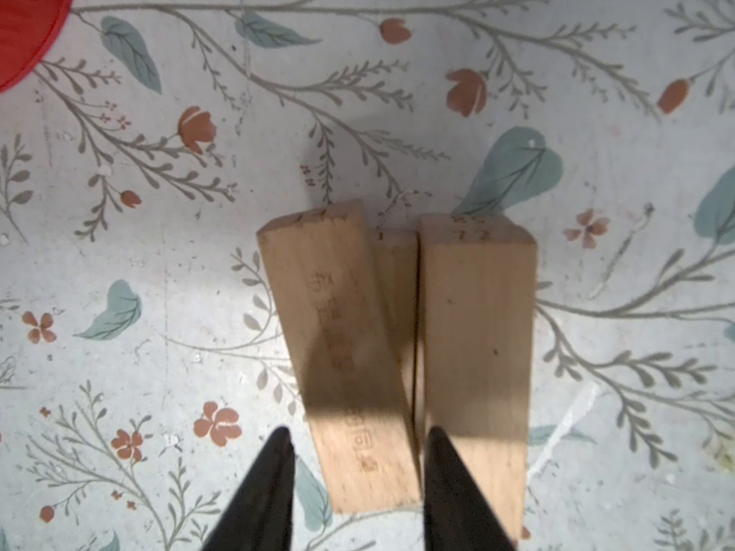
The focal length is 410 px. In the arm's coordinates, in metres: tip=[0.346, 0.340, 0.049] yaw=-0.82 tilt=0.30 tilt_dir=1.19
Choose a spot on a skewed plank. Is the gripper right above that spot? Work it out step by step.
Skewed plank: pixel (345, 365)
Going straight down, the gripper lands at: (359, 422)
Offset right in the image ≈ -0.004 m
Offset up in the image ≈ 0.015 m
Image right, in the arm's axes = (cos(yaw), sin(yaw)) = (cos(-0.82), sin(-0.82)) = (0.682, -0.731)
Image up, in the arm's axes = (-sin(yaw), cos(yaw)) = (0.731, 0.682)
Move = offset right × image right + offset up × image up = -0.004 × (0.682, -0.731) + 0.015 × (0.731, 0.682) = (0.008, 0.013) m
Goal = tip + move = (0.346, 0.340) + (0.008, 0.013) = (0.354, 0.353) m
Distance to move = √(0.008² + 0.013²) = 0.015 m
Lined up (within 0.02 m)? 0.015 < 0.02, so yes
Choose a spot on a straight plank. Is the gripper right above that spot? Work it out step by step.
Straight plank: pixel (475, 353)
Going straight down, the gripper lands at: (359, 422)
Offset right in the image ≈ 0.028 m
Offset up in the image ≈ 0.019 m
Image right, in the arm's axes = (cos(yaw), sin(yaw)) = (cos(-0.82), sin(-0.82)) = (0.682, -0.731)
Image up, in the arm's axes = (-sin(yaw), cos(yaw)) = (0.731, 0.682)
Move = offset right × image right + offset up × image up = 0.028 × (0.682, -0.731) + 0.019 × (0.731, 0.682) = (0.033, -0.008) m
Goal = tip + move = (0.346, 0.340) + (0.033, -0.008) = (0.379, 0.332) m
Distance to move = √(0.033² + (-0.008)²) = 0.034 m
Lined up (within 0.02 m)? 0.034 ≥ 0.02, so no
